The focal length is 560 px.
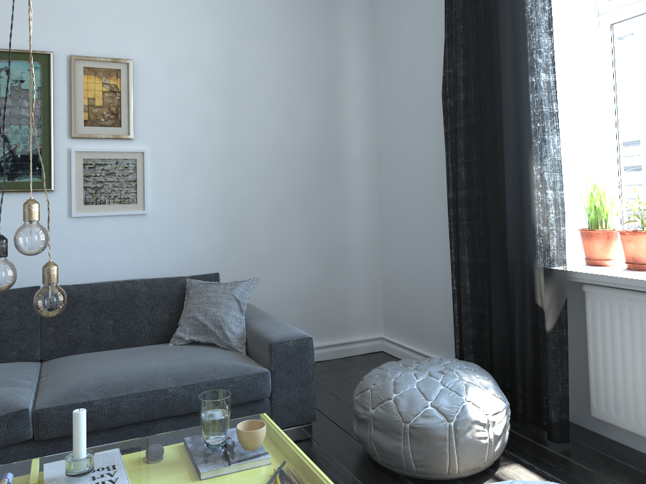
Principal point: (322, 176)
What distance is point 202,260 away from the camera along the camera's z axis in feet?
11.8

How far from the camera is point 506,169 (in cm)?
274

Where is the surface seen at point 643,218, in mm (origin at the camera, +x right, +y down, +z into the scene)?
(1600, 215, 2771)

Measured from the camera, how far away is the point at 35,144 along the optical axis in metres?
3.21

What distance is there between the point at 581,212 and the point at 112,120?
8.94ft

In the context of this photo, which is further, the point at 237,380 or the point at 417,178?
the point at 417,178

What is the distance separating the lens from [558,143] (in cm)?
252

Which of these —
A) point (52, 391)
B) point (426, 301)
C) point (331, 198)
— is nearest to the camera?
point (52, 391)

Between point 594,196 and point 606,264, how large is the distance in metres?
0.33

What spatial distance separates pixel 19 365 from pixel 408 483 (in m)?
1.89

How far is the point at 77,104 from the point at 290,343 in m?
1.92

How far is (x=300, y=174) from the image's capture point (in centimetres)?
390

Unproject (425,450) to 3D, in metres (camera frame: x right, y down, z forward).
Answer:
(0.40, 1.06, 2.15)

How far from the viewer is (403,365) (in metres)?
2.59

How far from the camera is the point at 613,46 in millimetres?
2917

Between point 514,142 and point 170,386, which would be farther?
point 514,142

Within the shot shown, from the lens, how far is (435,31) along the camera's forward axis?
3.51m

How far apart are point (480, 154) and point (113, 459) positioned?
33.5 feet

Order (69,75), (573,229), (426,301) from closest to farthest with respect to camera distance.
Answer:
1. (573,229)
2. (69,75)
3. (426,301)

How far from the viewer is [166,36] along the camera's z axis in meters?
3.56

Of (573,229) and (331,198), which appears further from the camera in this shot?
(331,198)

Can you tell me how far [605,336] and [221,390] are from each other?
67.6 inches

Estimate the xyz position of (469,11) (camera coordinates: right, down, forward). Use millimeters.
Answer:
(793, -892, 3004)
